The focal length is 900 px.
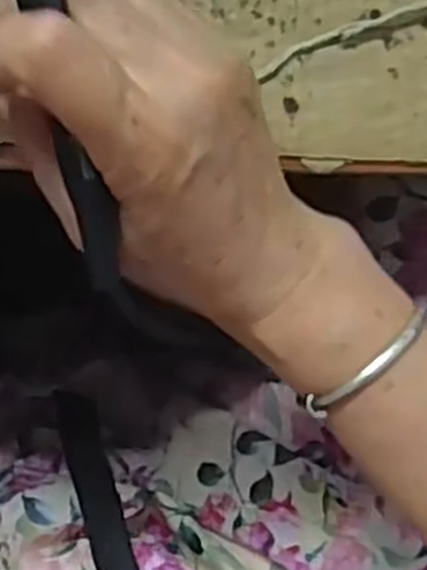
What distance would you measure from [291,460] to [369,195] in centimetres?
12.8

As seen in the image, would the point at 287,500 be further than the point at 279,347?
Yes

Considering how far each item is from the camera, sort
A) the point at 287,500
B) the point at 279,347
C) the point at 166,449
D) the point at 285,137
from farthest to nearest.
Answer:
the point at 166,449 → the point at 287,500 → the point at 285,137 → the point at 279,347

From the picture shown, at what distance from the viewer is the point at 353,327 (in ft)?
0.962

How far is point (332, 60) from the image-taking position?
32.8 centimetres

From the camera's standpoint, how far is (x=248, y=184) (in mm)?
272

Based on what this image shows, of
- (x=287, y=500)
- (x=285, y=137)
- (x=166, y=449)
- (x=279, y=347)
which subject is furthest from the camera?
(x=166, y=449)

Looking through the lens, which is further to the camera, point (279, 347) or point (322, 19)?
point (322, 19)

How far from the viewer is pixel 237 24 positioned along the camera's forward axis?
12.74 inches

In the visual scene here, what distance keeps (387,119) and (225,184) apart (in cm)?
9.4

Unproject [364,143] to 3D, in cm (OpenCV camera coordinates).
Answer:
(5.4, -5.2, 33.2)

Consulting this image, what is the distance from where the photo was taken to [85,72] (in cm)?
23.1

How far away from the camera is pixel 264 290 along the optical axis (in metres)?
0.288

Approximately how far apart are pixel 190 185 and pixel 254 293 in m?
0.048

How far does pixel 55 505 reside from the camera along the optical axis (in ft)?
1.342

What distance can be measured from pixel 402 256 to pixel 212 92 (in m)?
0.179

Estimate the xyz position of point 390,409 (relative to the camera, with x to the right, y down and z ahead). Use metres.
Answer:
(0.056, 0.040, 0.293)

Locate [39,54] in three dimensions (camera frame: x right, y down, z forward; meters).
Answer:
(-0.044, -0.059, 0.226)

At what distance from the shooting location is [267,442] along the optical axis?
1.391 feet

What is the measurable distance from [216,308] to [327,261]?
0.131ft

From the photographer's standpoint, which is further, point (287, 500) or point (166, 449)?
point (166, 449)

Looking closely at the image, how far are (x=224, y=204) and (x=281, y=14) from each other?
0.317 feet

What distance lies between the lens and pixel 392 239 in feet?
1.345
